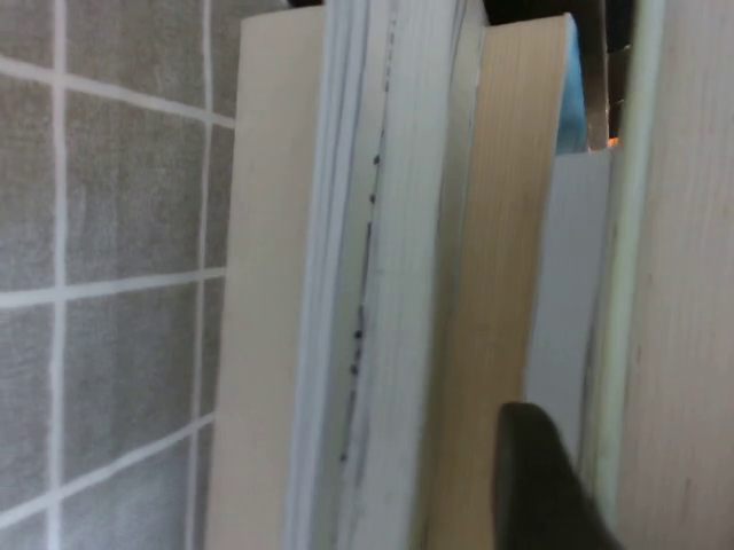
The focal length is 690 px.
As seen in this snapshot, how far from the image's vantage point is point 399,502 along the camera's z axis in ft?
0.57

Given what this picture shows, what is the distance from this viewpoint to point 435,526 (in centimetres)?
19.4

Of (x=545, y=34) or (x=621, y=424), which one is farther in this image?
(x=545, y=34)

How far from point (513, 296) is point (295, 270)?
5.9cm

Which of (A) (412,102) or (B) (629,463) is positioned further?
(A) (412,102)

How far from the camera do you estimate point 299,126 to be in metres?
0.19

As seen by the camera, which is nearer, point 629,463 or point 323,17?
point 629,463

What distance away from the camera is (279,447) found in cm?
19.0

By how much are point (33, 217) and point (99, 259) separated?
20mm

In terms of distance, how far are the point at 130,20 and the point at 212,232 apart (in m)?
0.06

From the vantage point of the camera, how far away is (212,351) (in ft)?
0.64

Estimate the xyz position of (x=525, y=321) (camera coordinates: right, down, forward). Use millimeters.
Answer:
(43, 10, 185)

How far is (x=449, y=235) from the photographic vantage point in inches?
7.22

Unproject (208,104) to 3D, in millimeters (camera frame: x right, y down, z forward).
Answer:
(-40, -47, 182)

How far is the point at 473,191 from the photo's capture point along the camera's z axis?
194mm

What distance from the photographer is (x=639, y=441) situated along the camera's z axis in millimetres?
119

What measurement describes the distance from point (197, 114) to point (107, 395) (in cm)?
7.4

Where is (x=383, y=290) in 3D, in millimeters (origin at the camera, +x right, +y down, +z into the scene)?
(5, 2, 171)

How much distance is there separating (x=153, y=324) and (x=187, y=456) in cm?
4.1

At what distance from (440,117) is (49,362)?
4.08 inches

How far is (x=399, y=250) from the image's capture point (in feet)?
0.56
